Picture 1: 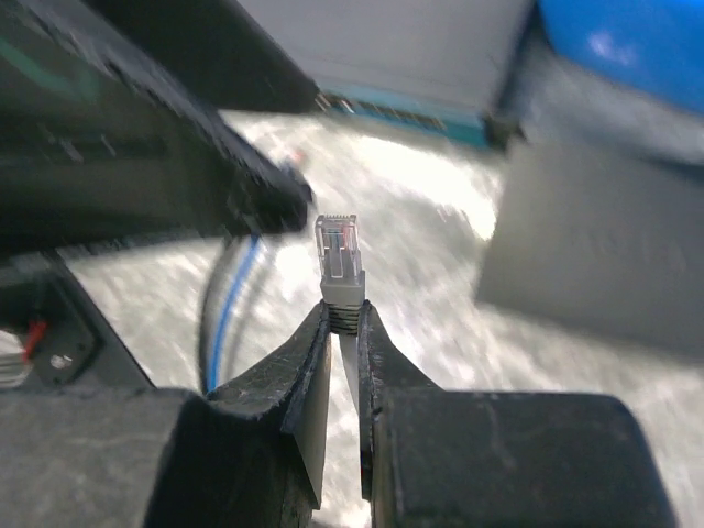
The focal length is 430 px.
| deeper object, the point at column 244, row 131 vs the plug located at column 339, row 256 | the point at column 244, row 131 |
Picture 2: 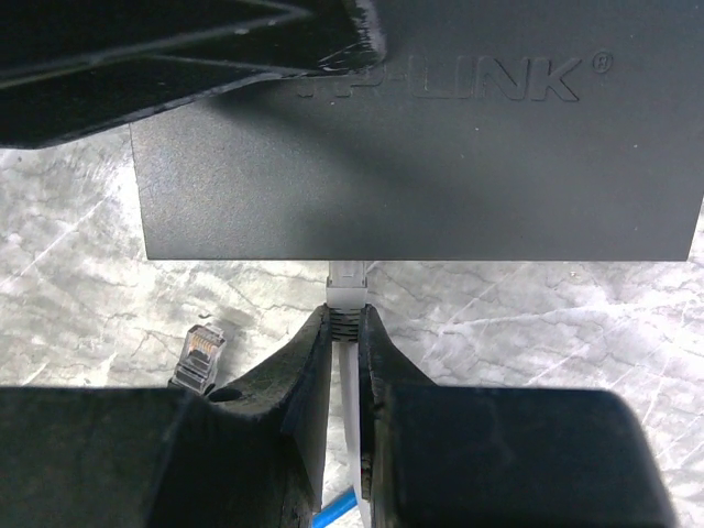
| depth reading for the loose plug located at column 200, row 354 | 0.141 m |
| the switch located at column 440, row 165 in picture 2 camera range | 0.117 m |
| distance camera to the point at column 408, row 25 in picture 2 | 0.108 m |
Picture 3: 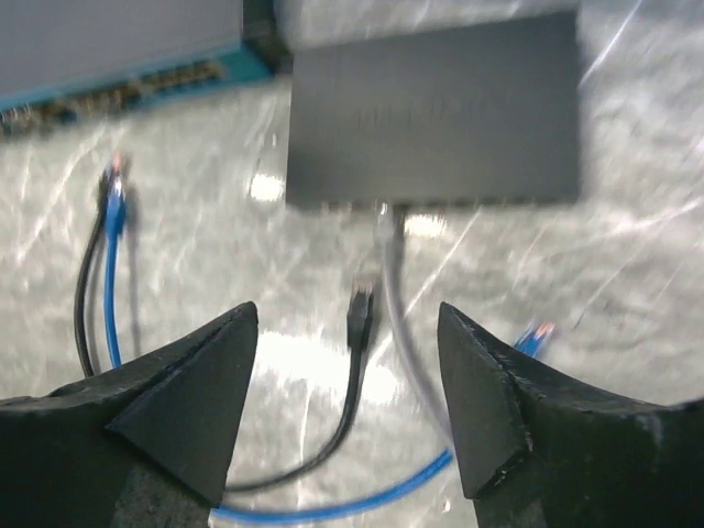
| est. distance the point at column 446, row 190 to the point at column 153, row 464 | 0.187 m |
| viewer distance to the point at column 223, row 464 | 0.116 m |
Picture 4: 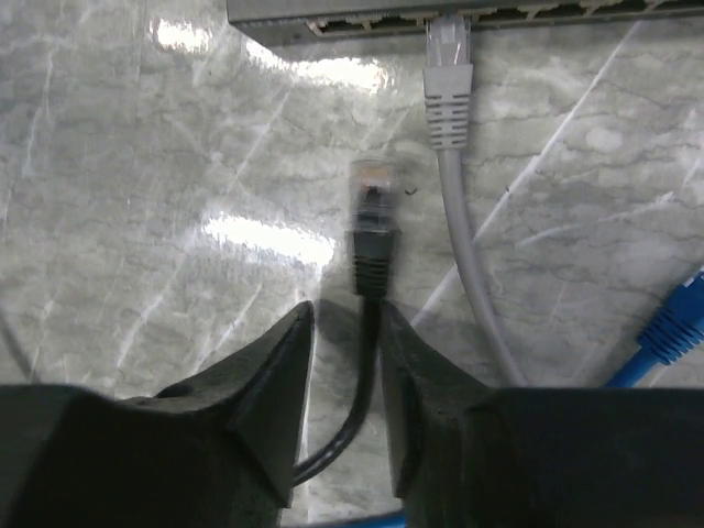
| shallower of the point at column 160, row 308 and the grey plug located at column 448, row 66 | the grey plug located at column 448, row 66 |
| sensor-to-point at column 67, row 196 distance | 0.162 m |
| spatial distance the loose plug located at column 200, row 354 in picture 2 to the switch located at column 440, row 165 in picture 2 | 0.096 m |
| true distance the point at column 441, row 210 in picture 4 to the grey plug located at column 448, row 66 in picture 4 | 0.044 m |
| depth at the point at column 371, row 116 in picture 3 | 0.245 m |
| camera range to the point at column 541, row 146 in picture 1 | 0.241 m |
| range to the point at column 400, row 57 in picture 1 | 0.260 m |
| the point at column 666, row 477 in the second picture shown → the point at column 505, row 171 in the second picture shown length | 0.155 m |
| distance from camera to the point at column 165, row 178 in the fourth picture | 0.154 m |
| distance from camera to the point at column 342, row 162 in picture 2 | 0.116 m |
